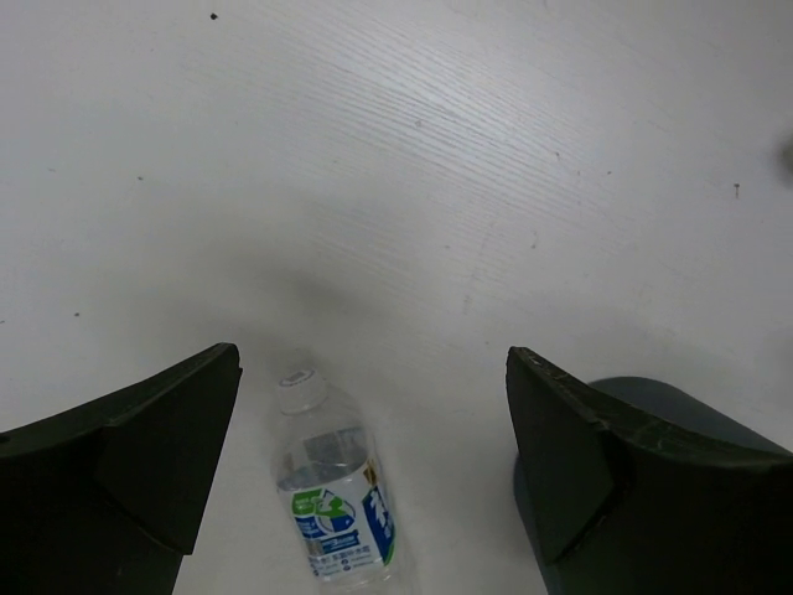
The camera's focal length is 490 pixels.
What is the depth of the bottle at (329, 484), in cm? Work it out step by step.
Physical size ≈ 6.3 cm
Opposite edges: (280, 497), (380, 472)
Apparent size = √((380 − 280)² + (497 − 472)²) = 103 px
Distance = focal length × physical size / apparent size = 490 × 6.3 / 103 = 30.0 cm
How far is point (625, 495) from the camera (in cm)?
7.1
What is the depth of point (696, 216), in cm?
32.4
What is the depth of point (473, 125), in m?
0.304
